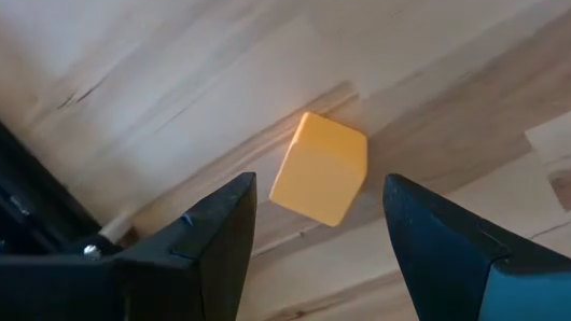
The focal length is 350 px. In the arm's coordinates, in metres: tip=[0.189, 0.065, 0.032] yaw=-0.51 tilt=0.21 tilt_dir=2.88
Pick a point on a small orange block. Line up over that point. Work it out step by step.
Small orange block: at (321, 175)
Spot straight below the gripper: (331, 168)
Gap right in the picture ≈ -0.003 m
Gap up in the picture ≈ -0.003 m
Picture right, in the arm's axes = (cos(yaw), sin(yaw)) = (cos(-0.51), sin(-0.51)) = (0.873, -0.488)
Picture up, in the arm's axes = (-sin(yaw), cos(yaw)) = (0.488, 0.873)
Move = gap right × picture right + gap up × picture up = -0.003 × (0.873, -0.488) + (-0.003) × (0.488, 0.873) = (-0.004, -0.001) m
New position = tip + move = (0.189, 0.065) + (-0.004, -0.001) = (0.185, 0.064) m
Length of the move = √((-0.004)² + (-0.001)²) = 0.004 m
Lined up before moving (within 0.02 m)? 0.004 < 0.02, so yes
